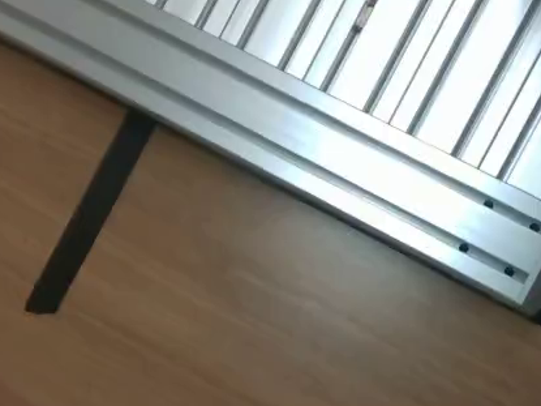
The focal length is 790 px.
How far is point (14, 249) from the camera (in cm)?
56.6
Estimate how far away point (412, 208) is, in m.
0.47
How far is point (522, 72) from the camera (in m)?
0.49
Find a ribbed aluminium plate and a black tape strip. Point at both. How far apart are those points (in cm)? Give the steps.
Ribbed aluminium plate: pixel (443, 97), depth ≈ 49.1 cm
Black tape strip: pixel (120, 159), depth ≈ 56.0 cm
Offset in the image plane ≈ 22.1 cm
Depth offset = 56.0 - 49.1 = 6.9 cm
Straight-line distance = √(offset in the image plane² + depth offset²) = √(22.1² + 6.9²) = 23.2 cm
